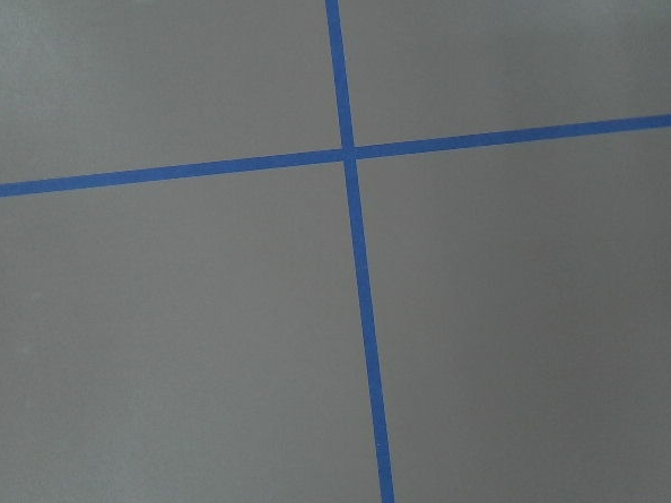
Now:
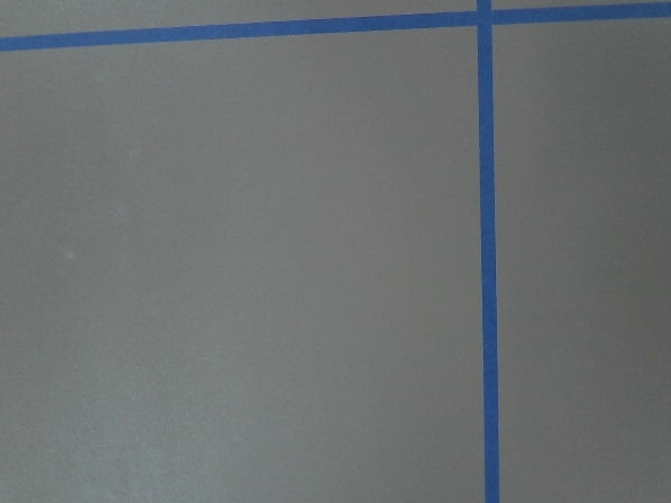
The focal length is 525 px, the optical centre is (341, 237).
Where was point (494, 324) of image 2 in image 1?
[384, 425]
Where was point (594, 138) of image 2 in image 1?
[453, 250]
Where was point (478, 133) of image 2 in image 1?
[353, 254]
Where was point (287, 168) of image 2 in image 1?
[183, 299]
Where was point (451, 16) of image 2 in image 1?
[320, 154]
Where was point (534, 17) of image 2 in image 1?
[391, 151]
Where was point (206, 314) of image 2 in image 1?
[114, 444]
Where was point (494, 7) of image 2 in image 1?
[356, 145]
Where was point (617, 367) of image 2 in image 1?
[496, 452]
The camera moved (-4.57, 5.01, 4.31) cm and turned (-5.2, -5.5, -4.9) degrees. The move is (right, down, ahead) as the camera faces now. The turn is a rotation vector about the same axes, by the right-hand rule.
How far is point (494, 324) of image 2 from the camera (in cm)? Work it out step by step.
Same point in image 1: (384, 425)
Lens distortion: small
With the camera's turn undone = (384, 425) rotated by (5.2, 5.5, 4.9) degrees = (419, 380)
Parallax in x = 419 - 494 = -75 px
Pixels from centre = 419 - 341 = 78 px
Depth = (focal length · move right - pixels from centre · move ahead) / parallax = (525 · (-4.57) - 78 · 4.31) / (-75) = (-2399.25 - 336.18) / (-75) = -2735.43 / (-75) = 36.5 cm
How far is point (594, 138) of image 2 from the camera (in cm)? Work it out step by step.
Same point in image 1: (453, 250)
Lens distortion: small
With the camera's turn undone = (453, 250) rotated by (5.2, 5.5, 4.9) degrees = (508, 214)
Parallax in x = 508 - 594 = -86 px
Pixels from centre = 508 - 341 = 167 px
Depth = (focal length · move right - pixels from centre · move ahead) / parallax = (525 · (-4.57) - 167 · 4.31) / (-86) = (-2399.25 - 719.77) / (-86) = -3119.02 / (-86) = 36.3 cm
